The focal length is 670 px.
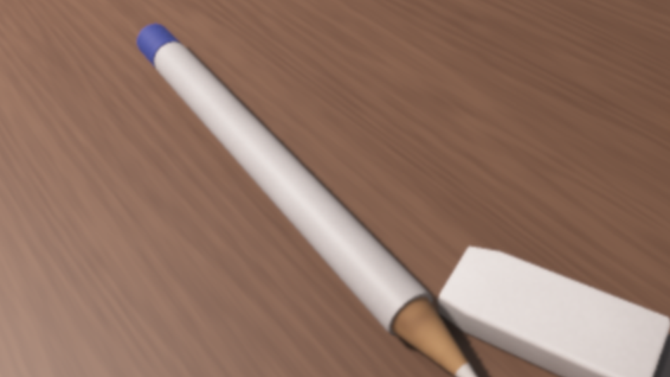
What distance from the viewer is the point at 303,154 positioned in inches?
6.79

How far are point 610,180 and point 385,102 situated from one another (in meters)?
0.060

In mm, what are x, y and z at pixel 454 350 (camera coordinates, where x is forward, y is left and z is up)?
(122, -21, -29)

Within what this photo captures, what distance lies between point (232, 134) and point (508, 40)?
0.086 metres

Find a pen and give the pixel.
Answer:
(310,206)

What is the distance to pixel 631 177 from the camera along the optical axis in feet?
0.507

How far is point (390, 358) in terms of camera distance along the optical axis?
13.1cm

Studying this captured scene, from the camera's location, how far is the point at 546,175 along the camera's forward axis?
0.158m

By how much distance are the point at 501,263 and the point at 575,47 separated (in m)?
0.085

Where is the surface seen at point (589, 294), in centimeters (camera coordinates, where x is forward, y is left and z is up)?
(12.6, -4.7, -2.0)

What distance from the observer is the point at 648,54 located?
0.601 ft

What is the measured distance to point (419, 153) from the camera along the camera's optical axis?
0.168 metres

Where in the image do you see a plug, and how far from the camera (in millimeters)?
(587, 336), 121 millimeters

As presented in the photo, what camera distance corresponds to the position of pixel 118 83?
203mm

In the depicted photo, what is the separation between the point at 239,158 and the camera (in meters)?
0.164
